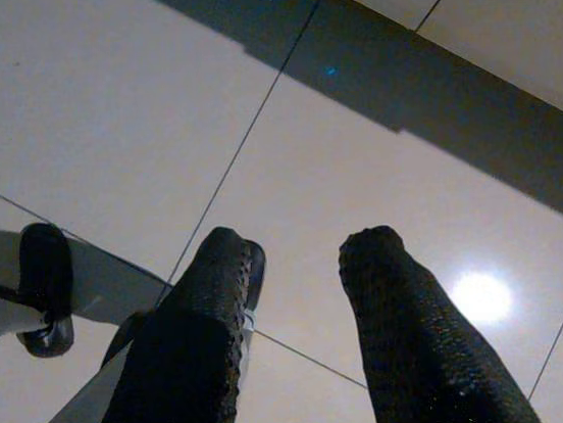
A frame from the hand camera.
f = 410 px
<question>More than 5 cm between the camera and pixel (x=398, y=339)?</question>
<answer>yes</answer>
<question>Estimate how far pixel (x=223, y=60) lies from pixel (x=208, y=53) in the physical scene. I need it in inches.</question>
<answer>1.0 in</answer>
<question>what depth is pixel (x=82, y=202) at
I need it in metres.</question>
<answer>0.610 m</answer>
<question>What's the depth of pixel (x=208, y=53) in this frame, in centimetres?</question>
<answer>63.4 cm</answer>
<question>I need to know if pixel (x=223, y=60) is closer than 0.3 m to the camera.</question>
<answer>no</answer>
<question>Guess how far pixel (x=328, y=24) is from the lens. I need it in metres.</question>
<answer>0.638 m</answer>
